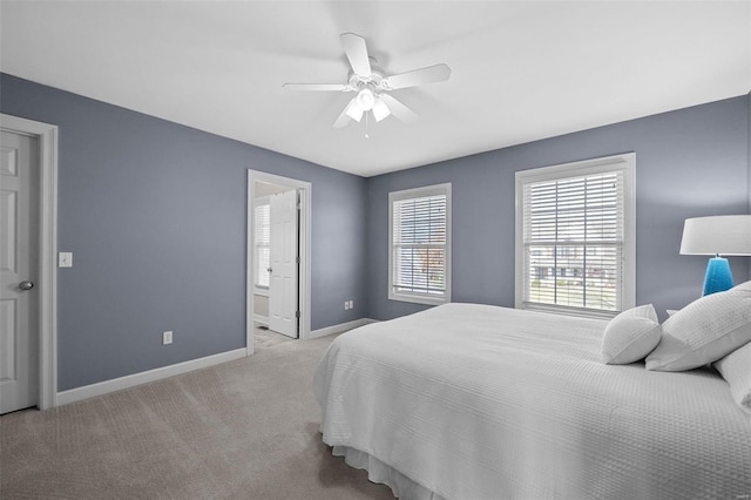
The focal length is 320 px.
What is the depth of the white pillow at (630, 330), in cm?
142.9
